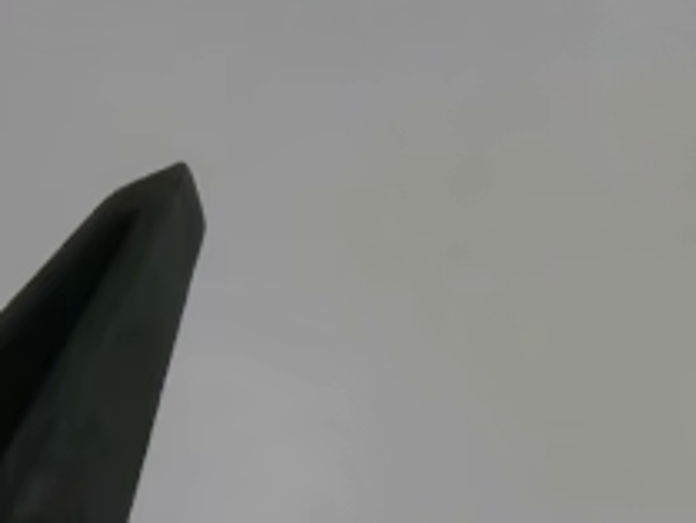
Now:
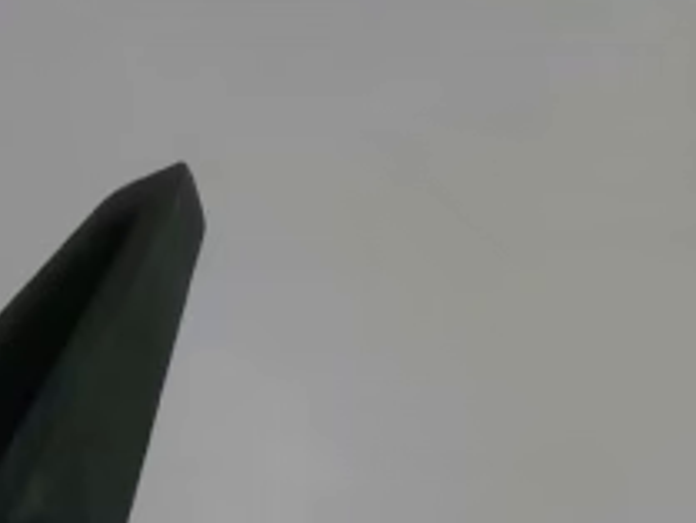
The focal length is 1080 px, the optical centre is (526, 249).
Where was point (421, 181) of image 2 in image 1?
[421, 179]
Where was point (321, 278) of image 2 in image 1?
[321, 276]
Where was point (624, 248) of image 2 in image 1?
[626, 246]
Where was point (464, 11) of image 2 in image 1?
[465, 7]
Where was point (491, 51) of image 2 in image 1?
[491, 47]
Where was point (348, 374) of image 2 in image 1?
[347, 374]
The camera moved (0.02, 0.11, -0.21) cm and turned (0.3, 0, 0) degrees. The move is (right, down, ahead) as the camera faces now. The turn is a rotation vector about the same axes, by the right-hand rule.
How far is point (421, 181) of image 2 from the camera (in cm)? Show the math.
Match in image 1: (421, 179)
Lens distortion: small
Without the rotation = (421, 179) rotated by (-0.3, 0, 0) degrees = (421, 185)
Shift in y = 185 − 181 = 4 px, too small to triangulate
Depth by eye ≈ 35.1 cm
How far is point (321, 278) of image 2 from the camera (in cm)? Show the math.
Match in image 1: (321, 276)
Lens distortion: small
Without the rotation = (321, 276) rotated by (-0.3, 0, 0) degrees = (321, 282)
Shift in y = 282 − 278 = 4 px, too small to triangulate
Depth by eye ≈ 31.9 cm
